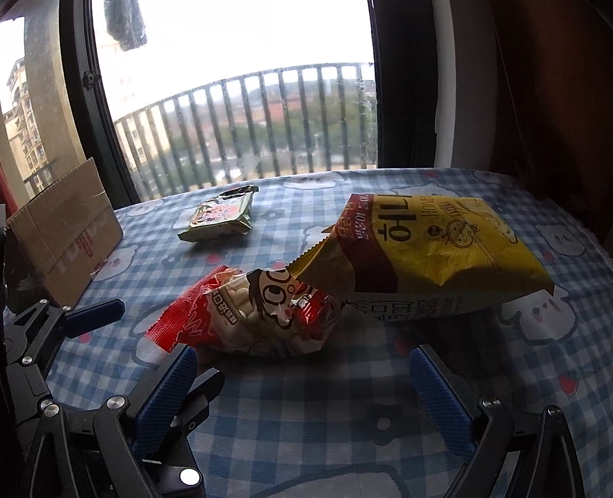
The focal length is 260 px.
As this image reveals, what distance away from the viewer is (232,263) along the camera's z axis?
274 millimetres

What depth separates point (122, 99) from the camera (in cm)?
50.2

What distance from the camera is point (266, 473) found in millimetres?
111

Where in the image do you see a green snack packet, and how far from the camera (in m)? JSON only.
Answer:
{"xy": [221, 217], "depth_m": 0.312}

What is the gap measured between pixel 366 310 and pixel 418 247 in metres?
0.050

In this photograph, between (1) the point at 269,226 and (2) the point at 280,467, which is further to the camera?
(1) the point at 269,226

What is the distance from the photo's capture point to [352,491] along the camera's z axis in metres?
0.097

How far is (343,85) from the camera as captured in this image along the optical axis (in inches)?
20.70

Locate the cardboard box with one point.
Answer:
[61, 232]

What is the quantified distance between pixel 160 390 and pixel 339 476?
0.369 feet

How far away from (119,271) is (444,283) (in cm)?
36.8

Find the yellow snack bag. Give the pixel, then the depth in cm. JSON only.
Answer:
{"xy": [432, 249], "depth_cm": 14.0}

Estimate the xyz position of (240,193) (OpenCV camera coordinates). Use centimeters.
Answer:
(-9.3, -8.0, 36.0)

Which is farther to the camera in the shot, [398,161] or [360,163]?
[360,163]

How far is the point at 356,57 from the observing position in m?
0.479

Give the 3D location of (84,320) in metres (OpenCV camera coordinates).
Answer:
(-0.146, 0.043, 0.122)

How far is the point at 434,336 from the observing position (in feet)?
0.573

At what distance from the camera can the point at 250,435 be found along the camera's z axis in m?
0.131

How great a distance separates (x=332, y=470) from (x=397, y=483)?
0.130 ft

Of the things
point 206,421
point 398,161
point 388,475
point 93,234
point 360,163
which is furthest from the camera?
point 360,163
